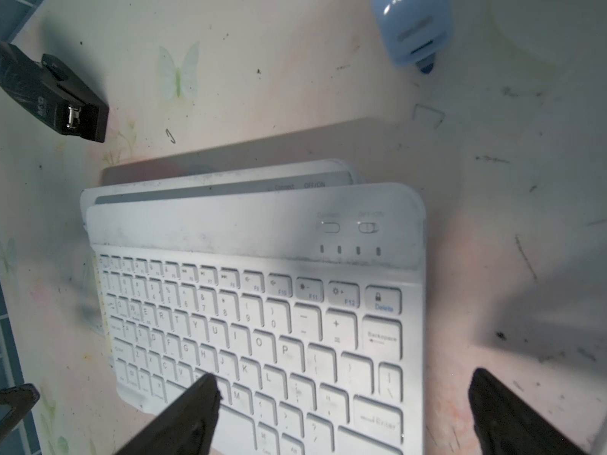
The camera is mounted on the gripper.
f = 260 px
1. Depth estimate for the black stapler, please.
Options: 128 mm | 87 mm | 60 mm | 189 mm
189 mm
2. Does the end effector need a leftward or rightward shift to align with the black stapler?
Options: left | right
left
